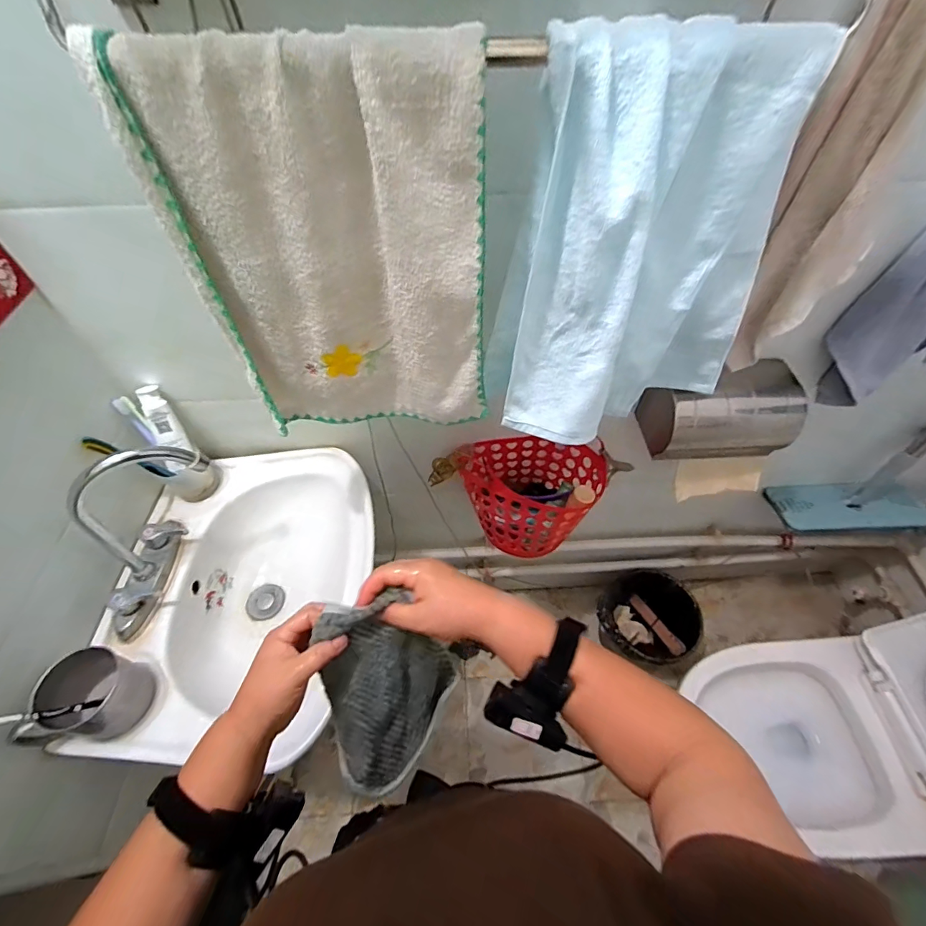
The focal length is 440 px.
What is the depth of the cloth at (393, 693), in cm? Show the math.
Opposite edges: (332, 605), (381, 797)
Real span ≈ 20.5 cm
Apparent span = √((381 - 332)² + (797 - 605)²) = 198 px
Depth = focal length · real span / apparent span = 440 · 20.5 / 198 = 45.6 cm
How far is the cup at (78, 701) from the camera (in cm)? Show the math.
Opposite edges: (0, 717), (149, 710)
Real span ≈ 18.4 cm
Apparent span = √((149 - 0)² + (717 - 710)²) = 149 px
Depth = focal length · real span / apparent span = 440 · 18.4 / 149 = 54.3 cm
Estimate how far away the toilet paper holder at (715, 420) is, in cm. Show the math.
Opposite edges: (643, 438), (806, 396)
Real span ≈ 27.5 cm
Apparent span = √((806 - 643)² + (438 - 396)²) = 168 px
Depth = focal length · real span / apparent span = 440 · 27.5 / 168 = 72.0 cm
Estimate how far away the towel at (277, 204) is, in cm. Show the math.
Opposite edges: (66, 47), (484, 47)
Real span ≈ 39.9 cm
Apparent span = 484 - 66 = 418 px
Depth = focal length · real span / apparent span = 440 · 39.9 / 418 = 42.0 cm
